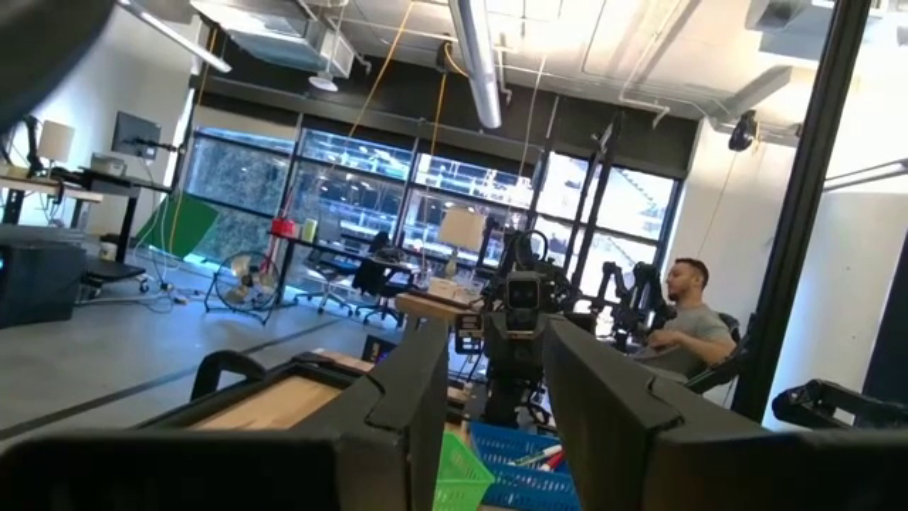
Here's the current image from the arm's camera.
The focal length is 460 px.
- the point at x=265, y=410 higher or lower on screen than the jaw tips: lower
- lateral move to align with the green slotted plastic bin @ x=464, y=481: 0.3 centimeters to the left
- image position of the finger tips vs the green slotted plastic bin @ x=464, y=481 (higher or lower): higher
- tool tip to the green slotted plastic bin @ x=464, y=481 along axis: 27.5 centimeters
